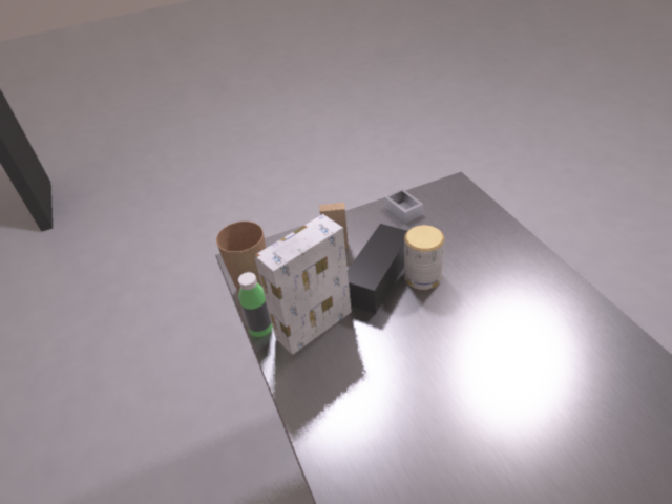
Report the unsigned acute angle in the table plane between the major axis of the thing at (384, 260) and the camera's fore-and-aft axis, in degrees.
32

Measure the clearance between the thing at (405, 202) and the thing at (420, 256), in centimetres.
13.6

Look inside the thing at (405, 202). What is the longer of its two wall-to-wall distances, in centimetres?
6.3

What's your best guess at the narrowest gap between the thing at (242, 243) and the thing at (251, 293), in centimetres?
4.4

